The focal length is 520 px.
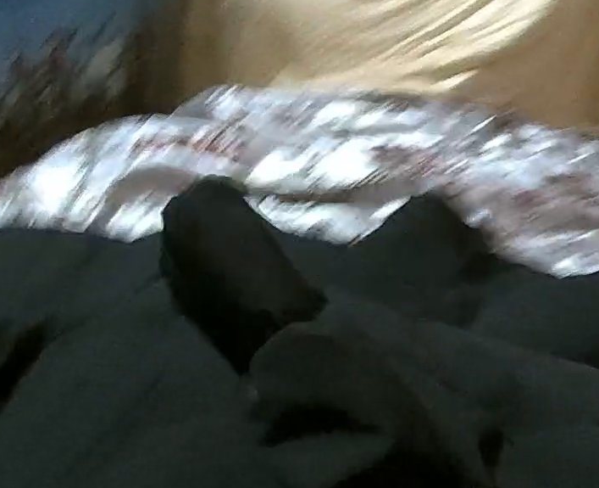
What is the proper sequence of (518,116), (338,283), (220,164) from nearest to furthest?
1. (338,283)
2. (220,164)
3. (518,116)

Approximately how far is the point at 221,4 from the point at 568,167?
0.95 meters

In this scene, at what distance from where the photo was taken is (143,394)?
10.97 inches

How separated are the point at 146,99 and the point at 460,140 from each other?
0.88 metres

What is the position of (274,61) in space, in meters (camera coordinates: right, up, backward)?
(-0.079, 0.440, -1.211)

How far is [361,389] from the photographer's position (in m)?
0.13

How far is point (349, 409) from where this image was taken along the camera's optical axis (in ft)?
0.41

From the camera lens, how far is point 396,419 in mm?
120

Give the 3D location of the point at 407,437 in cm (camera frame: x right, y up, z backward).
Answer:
(2.5, -4.6, -11.6)

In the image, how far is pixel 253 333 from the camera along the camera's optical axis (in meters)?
0.15

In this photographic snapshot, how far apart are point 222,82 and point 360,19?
1.275ft

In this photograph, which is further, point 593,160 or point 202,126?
point 593,160

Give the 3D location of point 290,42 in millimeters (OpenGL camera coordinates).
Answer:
(-44, 479, -1185)

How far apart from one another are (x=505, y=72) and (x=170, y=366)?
108.5 cm

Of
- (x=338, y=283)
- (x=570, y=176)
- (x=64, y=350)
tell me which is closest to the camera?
(x=64, y=350)

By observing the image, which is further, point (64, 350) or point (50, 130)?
point (50, 130)

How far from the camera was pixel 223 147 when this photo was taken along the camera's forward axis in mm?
624

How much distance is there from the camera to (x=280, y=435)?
0.13 metres

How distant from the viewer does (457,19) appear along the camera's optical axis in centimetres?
111.6

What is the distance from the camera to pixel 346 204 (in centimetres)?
58.3

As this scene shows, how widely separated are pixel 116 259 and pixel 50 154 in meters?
0.33

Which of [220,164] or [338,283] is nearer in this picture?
[338,283]

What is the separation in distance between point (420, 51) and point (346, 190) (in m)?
0.68
